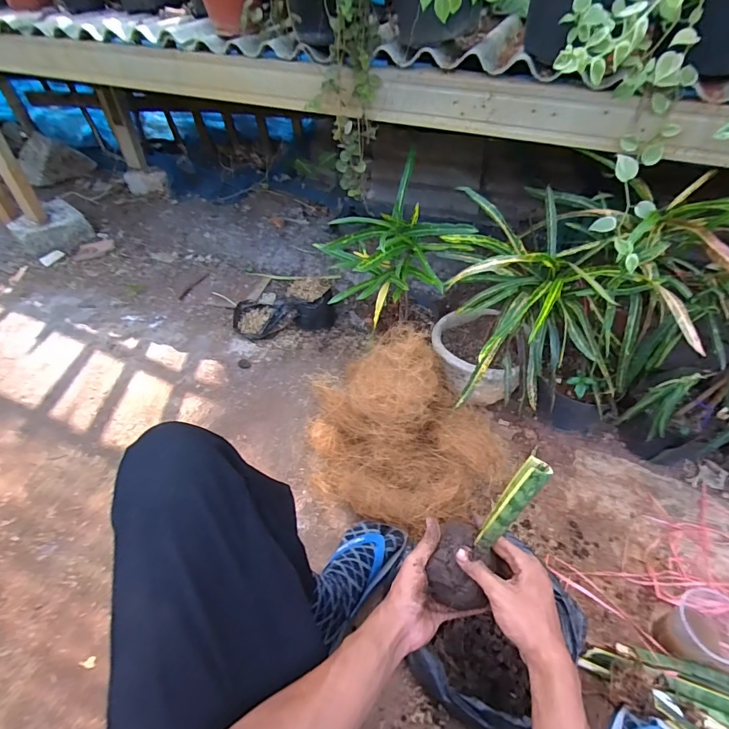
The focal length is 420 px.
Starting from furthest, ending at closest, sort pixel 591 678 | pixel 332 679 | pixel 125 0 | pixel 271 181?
1. pixel 271 181
2. pixel 125 0
3. pixel 591 678
4. pixel 332 679

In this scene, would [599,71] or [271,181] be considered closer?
[599,71]

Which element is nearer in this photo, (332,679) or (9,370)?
(332,679)

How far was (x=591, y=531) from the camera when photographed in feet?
2.587

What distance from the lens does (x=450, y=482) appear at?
770 mm

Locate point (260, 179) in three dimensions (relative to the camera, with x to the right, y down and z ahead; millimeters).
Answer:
(-427, -760, 1739)

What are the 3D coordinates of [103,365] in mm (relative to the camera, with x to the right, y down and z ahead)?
(-666, 2, 1081)

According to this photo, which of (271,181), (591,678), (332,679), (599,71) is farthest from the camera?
(271,181)

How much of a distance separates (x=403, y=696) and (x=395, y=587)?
30.2cm

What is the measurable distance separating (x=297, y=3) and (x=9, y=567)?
1083 millimetres

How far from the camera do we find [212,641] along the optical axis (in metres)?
0.351

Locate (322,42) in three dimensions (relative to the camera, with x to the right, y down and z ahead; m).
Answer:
(-0.070, -0.534, 0.702)

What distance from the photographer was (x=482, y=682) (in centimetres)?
56.1

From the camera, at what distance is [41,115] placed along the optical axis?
2030 millimetres

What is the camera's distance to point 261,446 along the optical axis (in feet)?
3.055

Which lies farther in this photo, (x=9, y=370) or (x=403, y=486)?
(x=9, y=370)

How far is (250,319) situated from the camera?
1.155m

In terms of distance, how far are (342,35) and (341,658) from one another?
0.847 meters

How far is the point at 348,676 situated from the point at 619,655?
48.8cm

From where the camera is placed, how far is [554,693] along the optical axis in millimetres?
360

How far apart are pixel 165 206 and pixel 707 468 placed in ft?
6.031

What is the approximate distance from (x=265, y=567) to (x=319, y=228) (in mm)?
1282

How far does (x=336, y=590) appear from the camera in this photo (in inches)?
25.17
